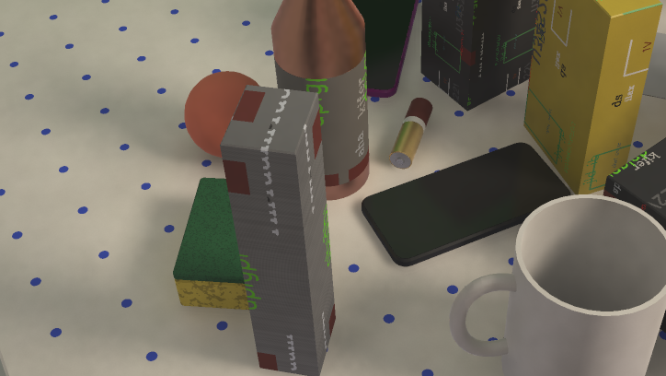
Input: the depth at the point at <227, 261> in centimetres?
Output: 66.7
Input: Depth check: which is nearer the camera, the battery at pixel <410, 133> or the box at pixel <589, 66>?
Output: box
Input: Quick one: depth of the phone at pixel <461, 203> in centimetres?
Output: 73.0
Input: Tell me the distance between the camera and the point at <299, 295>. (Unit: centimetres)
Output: 58.1
